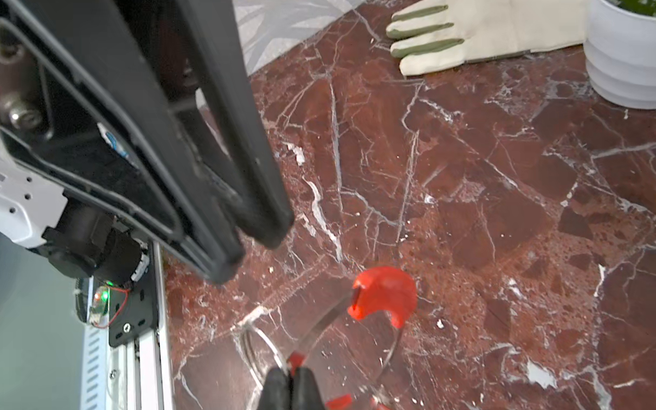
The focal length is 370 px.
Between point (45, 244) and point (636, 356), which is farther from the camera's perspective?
point (45, 244)

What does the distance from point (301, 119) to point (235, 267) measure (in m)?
0.48

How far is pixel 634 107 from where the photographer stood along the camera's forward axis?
1.293ft

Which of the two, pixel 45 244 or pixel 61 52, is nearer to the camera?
pixel 61 52

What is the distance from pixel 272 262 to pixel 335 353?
0.12m

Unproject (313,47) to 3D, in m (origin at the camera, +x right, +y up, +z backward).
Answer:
(-0.028, 0.254, -0.613)

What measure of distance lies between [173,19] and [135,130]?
0.03 meters

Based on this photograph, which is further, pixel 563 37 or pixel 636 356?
pixel 563 37

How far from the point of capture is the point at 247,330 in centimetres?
41.6

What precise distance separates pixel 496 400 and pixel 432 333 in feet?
0.21

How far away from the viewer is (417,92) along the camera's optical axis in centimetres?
49.6

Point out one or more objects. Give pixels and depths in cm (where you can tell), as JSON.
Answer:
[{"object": "red sleeve", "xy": [384, 293]}, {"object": "white plant pot", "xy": [645, 54], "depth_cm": 33.1}, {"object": "pale glove", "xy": [482, 15], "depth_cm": 50.3}]

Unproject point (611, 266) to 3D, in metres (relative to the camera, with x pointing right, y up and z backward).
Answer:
(0.235, -0.046, -0.345)

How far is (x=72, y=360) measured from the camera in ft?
1.53

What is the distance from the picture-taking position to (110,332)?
1.507ft

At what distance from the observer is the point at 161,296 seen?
473mm

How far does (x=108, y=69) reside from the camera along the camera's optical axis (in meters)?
0.06

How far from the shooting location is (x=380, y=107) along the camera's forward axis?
0.51m
